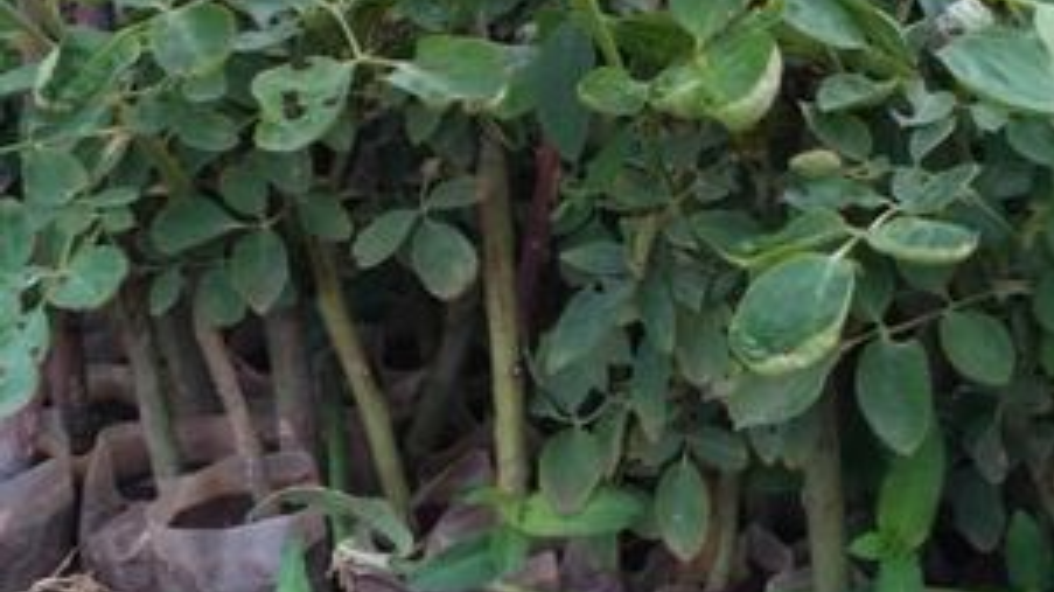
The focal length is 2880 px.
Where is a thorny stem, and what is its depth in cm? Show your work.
Location: (502, 320)
Edges: (491, 131), (516, 495)
Span in the image = sqrt((516 - 491)^2 + (495 - 131)^2) = 365 px
True span: about 13.5 cm
Depth = focal length * true span / span in the image = 2880 * 13.5 / 365 = 106.5 cm
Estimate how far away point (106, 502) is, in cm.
114.5
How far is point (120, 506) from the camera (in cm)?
115.0
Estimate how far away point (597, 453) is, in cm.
102.4
